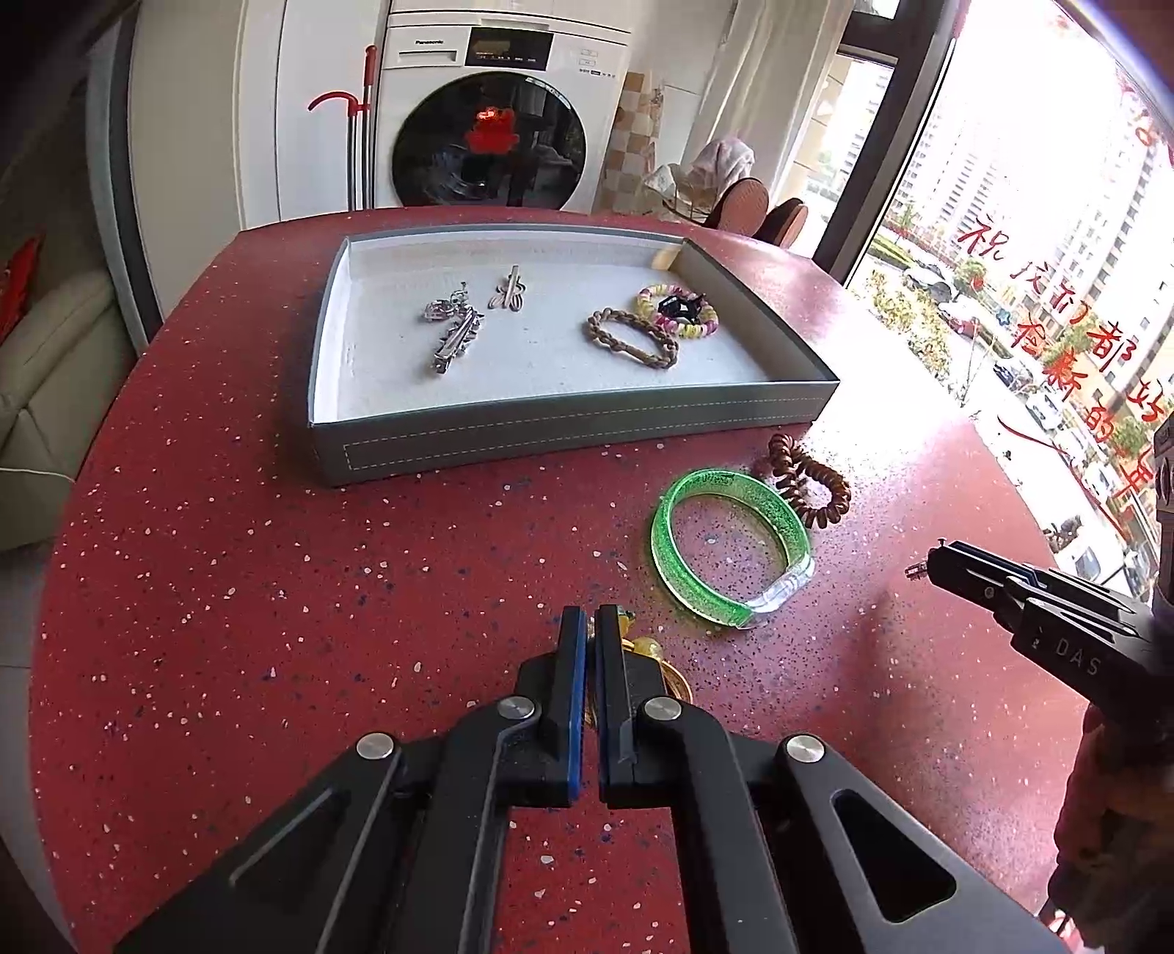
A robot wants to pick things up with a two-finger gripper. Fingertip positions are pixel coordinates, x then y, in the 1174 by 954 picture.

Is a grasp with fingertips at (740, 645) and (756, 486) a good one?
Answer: Yes

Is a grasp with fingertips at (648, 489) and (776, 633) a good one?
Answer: Yes

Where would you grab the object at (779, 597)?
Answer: [[655, 485], [804, 612]]

